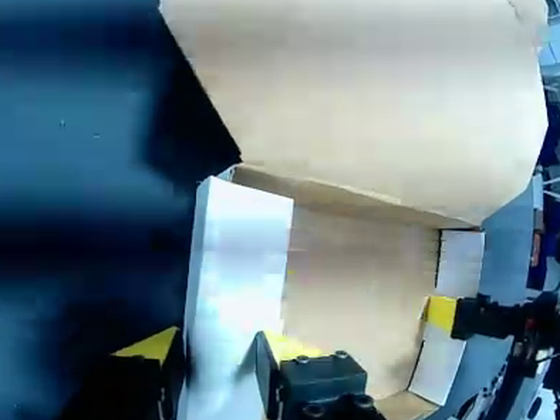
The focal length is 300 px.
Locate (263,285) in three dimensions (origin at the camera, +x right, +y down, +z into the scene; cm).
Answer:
(-0.6, 2.9, 11.2)

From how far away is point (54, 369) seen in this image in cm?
8.9

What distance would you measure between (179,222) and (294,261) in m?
0.058

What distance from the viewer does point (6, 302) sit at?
8.0cm

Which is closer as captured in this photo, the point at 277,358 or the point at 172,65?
the point at 277,358

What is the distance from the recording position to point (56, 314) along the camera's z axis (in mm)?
92

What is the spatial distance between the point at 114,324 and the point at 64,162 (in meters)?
0.071

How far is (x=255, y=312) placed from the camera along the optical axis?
0.359ft

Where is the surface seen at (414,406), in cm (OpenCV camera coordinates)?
(11.0, 14.3, 17.5)

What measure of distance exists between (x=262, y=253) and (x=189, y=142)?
5.6 cm

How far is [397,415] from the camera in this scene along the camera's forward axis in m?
0.166

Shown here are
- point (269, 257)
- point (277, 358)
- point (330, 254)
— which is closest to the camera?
point (277, 358)

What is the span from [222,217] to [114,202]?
46 millimetres

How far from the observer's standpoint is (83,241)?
0.100 metres

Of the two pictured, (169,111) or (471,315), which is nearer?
(169,111)

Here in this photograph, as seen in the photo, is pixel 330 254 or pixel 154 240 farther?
pixel 330 254

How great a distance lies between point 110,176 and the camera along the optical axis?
4.15 inches

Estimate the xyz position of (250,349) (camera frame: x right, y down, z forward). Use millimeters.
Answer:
(-10, 54, 108)

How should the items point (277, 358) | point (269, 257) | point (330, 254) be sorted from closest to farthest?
point (277, 358)
point (269, 257)
point (330, 254)

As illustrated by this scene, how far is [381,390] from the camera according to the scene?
18.5 cm

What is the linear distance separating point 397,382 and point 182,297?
18.3cm

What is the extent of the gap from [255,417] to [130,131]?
13.6cm

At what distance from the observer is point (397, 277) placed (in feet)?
0.604
